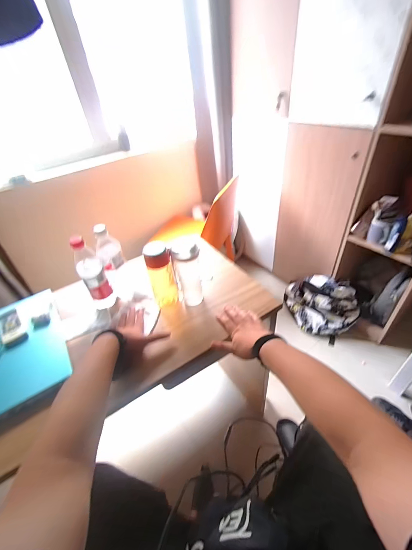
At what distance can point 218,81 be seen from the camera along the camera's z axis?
148.6 cm

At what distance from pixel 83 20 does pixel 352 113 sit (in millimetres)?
1328

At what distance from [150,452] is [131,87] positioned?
1924 mm

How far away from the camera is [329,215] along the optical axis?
1.316 m

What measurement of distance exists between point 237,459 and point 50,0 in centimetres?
203.7

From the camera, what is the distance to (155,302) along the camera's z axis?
75.5 centimetres

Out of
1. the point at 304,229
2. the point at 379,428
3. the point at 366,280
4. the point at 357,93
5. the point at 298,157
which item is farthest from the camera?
the point at 366,280

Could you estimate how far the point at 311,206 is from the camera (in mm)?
1377

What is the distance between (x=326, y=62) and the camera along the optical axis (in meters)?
1.044

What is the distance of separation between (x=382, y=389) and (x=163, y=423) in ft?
3.741

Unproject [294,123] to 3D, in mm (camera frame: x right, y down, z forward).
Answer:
(443, -754, 1254)

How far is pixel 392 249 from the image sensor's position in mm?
1135

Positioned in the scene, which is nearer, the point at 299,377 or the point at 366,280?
the point at 299,377

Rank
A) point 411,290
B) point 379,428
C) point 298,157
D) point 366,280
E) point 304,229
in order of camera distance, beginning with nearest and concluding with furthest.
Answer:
point 379,428, point 411,290, point 298,157, point 304,229, point 366,280

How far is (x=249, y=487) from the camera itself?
0.523 m

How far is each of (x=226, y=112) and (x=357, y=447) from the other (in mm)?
1799

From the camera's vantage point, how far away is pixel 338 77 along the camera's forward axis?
3.373 ft

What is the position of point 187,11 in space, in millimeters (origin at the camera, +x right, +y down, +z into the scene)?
(-95, -1343, 1284)

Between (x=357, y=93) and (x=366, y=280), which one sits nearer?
(x=357, y=93)

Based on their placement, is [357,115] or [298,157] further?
[298,157]

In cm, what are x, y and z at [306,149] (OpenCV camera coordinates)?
(50.6, -63.2, 126.7)

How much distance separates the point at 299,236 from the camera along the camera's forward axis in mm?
1533

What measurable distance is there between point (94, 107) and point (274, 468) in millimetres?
1756
